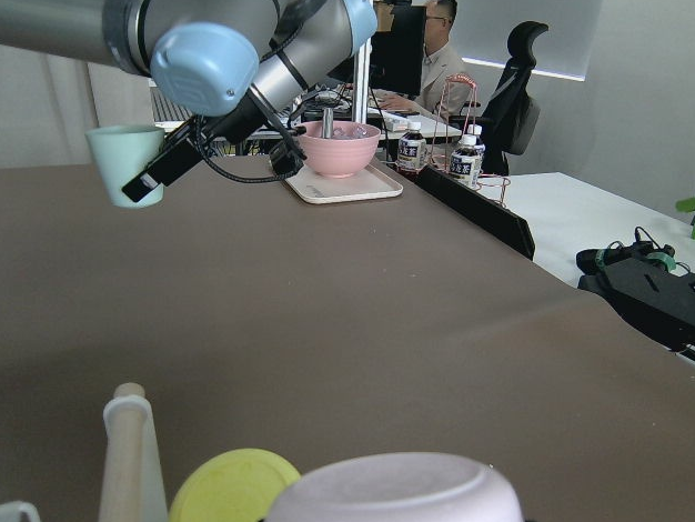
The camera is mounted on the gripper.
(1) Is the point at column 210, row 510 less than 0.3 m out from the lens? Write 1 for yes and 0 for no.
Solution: 1
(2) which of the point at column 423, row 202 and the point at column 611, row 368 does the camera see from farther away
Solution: the point at column 423, row 202
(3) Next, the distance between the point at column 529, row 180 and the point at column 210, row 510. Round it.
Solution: about 1.49 m
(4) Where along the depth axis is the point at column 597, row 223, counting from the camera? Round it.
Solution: about 1.23 m
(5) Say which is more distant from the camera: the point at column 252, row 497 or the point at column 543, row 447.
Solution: the point at column 543, row 447
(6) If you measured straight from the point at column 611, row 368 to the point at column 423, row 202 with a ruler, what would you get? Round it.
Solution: about 0.53 m
